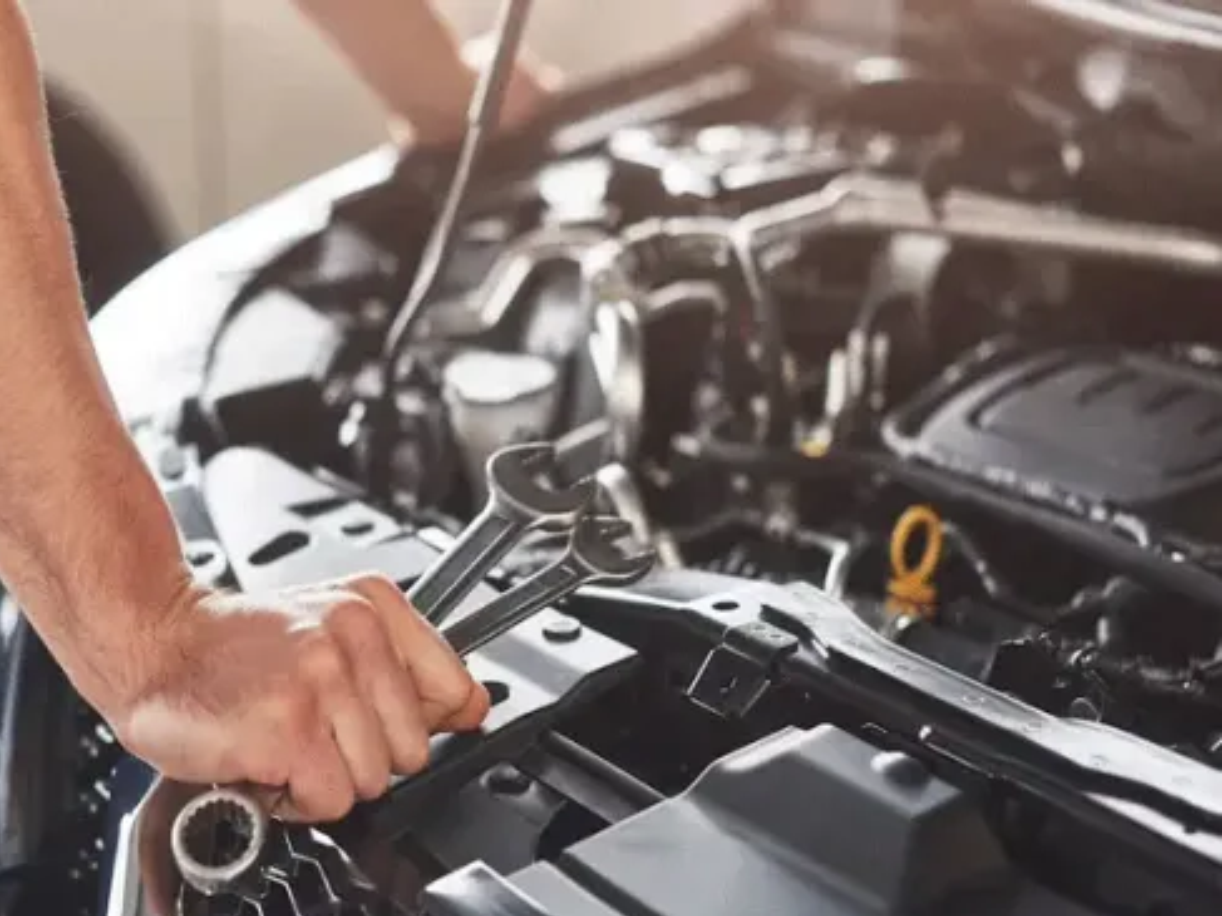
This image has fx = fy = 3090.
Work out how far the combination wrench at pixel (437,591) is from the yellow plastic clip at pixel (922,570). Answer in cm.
24.4
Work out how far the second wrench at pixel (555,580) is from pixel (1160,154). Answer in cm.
50.7
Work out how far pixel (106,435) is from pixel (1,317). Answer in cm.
5.9
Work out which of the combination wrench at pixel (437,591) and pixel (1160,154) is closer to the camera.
combination wrench at pixel (437,591)
